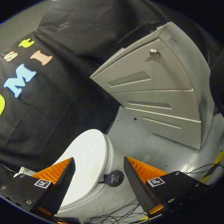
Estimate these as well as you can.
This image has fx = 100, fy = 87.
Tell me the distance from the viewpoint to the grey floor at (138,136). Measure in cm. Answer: 81.9 cm
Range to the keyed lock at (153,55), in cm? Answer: 14.0 cm
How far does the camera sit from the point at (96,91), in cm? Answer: 123.1 cm
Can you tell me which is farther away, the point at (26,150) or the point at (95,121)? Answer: The point at (95,121)
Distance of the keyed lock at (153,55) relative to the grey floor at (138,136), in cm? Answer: 77.8 cm
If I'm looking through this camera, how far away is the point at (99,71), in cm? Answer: 34.4 cm
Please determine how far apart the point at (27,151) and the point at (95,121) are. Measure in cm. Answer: 89.5 cm
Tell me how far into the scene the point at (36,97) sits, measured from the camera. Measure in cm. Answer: 83.1 cm
